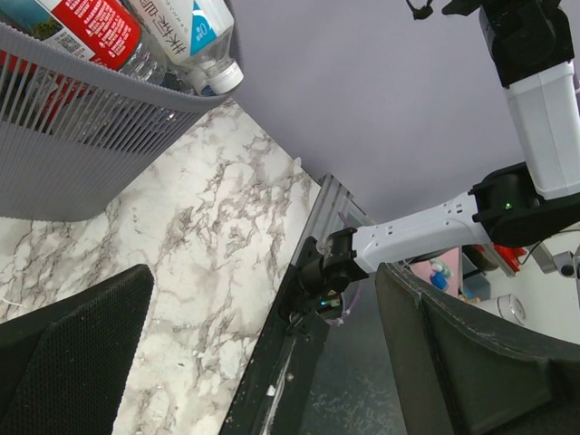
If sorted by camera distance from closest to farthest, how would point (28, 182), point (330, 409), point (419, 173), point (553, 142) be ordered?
point (28, 182) → point (553, 142) → point (330, 409) → point (419, 173)

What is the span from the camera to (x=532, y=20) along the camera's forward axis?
0.337 meters

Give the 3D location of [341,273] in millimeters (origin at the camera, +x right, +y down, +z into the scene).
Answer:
(85, 93, 657)

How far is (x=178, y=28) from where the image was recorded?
286 mm

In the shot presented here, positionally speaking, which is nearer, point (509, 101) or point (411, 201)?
point (509, 101)

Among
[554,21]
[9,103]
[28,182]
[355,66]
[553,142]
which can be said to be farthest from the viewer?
[355,66]

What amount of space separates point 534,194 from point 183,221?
19.14 inches

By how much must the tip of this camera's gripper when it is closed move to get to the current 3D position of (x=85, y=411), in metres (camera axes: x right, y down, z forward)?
(-0.041, 0.029, -0.052)

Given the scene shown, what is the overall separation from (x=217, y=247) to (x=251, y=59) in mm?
419

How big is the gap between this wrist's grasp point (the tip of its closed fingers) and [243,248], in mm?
540

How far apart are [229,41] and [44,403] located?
1.001 feet

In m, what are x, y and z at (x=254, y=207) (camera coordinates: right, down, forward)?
(-0.068, -0.020, 0.744)

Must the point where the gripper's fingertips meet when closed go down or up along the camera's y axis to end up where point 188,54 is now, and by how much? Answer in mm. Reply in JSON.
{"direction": "up", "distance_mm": 146}

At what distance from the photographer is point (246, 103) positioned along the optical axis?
0.888 m

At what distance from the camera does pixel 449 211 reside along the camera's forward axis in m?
0.544

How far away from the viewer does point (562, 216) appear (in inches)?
18.05

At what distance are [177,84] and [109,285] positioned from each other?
0.258m

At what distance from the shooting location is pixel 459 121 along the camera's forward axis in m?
0.783

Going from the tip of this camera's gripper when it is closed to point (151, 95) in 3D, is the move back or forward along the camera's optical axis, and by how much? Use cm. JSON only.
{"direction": "forward", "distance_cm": 14.7}

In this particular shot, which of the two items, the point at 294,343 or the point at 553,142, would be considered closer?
the point at 553,142

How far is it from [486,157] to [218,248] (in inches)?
22.67

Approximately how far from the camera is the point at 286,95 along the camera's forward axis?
2.788ft

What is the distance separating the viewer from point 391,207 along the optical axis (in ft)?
3.176

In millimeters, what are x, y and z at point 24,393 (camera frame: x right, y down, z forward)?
(-51, 34, 74)

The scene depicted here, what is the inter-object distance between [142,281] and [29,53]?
195 mm

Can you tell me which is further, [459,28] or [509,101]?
[459,28]

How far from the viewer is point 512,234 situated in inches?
19.43
